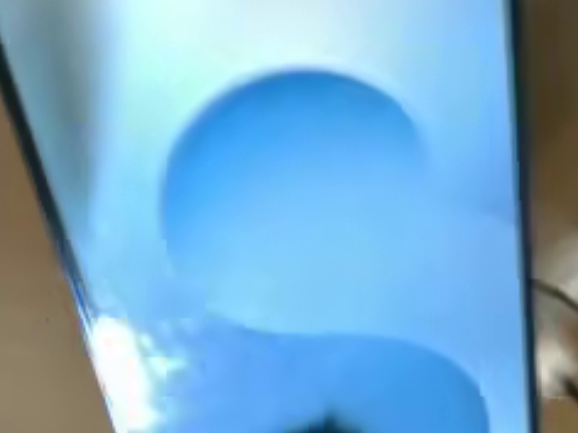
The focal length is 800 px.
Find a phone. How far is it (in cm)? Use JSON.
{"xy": [251, 18], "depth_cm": 10.2}
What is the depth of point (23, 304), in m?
0.253
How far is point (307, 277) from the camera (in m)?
0.121
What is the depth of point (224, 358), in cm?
12.4
